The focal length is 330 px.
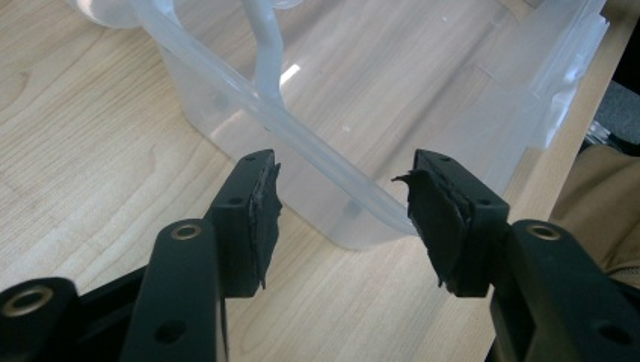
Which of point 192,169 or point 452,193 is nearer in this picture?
point 452,193

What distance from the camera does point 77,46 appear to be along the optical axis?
0.747ft

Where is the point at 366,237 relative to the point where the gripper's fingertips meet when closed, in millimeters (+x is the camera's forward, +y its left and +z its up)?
(96, -20, -29)

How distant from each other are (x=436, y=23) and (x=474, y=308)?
9.76 inches

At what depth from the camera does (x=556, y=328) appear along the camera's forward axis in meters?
0.052

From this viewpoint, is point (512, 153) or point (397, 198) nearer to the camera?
point (512, 153)

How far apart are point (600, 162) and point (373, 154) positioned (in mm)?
277

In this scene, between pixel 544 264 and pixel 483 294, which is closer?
pixel 544 264

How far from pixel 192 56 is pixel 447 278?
123mm

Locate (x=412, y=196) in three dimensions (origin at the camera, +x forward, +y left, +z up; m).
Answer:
(0.119, -0.034, -0.006)

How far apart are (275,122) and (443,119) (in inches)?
7.29

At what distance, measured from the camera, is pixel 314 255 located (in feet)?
0.702

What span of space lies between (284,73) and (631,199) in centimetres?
32.7

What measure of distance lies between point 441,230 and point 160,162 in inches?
7.34

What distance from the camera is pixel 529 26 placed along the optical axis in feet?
1.082

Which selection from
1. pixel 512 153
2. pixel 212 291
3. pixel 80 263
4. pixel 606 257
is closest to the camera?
pixel 212 291

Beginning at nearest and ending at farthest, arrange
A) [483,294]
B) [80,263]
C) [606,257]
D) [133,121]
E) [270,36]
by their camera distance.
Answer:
[483,294] < [270,36] < [80,263] < [133,121] < [606,257]

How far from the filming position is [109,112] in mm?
217

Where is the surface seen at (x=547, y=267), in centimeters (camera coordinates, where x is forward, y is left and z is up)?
(6.2, -4.3, -1.6)

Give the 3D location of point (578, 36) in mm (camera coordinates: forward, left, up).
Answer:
(185, -147, 82)

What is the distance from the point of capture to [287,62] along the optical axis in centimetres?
25.7

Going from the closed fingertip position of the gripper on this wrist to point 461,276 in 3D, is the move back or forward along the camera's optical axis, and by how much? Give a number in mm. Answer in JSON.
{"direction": "back", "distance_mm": 31}

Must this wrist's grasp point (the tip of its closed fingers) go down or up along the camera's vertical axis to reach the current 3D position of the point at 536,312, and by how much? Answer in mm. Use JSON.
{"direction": "down", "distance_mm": 16}

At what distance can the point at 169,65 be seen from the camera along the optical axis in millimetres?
174

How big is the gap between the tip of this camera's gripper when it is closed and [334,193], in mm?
82

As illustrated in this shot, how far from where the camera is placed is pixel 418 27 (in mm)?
297

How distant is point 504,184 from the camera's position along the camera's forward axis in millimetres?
142
